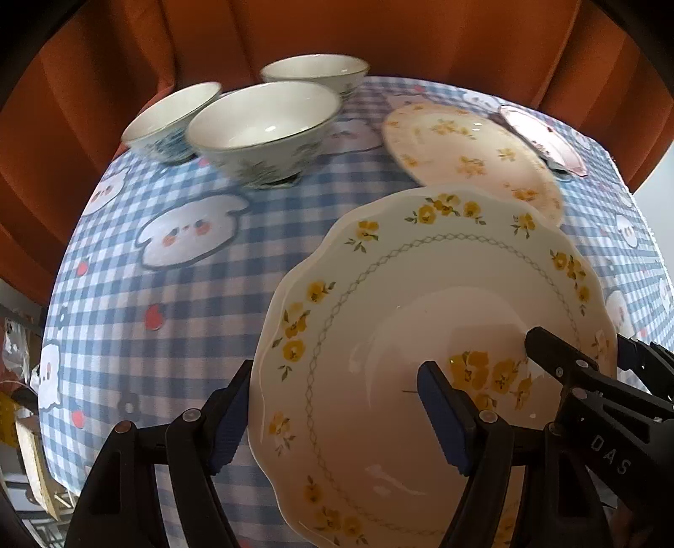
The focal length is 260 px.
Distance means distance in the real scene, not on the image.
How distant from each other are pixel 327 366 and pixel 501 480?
3.61 inches

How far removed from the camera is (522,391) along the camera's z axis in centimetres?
12.0

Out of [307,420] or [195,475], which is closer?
[195,475]

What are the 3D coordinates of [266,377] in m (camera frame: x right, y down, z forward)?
(-0.030, 0.034, 0.100)

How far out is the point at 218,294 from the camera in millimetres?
172

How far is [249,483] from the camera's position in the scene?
0.401 feet

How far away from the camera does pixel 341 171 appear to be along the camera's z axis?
224 mm

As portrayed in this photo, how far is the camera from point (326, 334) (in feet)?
0.398

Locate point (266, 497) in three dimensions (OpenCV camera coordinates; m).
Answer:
(-0.045, 0.124, 0.118)

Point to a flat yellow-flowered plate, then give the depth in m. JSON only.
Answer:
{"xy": [468, 156], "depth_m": 0.234}

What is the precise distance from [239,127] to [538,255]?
0.856ft

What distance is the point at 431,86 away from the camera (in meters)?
0.328

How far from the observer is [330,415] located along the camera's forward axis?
11.6 centimetres

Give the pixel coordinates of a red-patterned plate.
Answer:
(544,139)

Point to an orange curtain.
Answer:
(337, 33)

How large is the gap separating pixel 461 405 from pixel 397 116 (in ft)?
0.855

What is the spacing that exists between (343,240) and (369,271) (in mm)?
22

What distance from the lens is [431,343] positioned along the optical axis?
132 millimetres
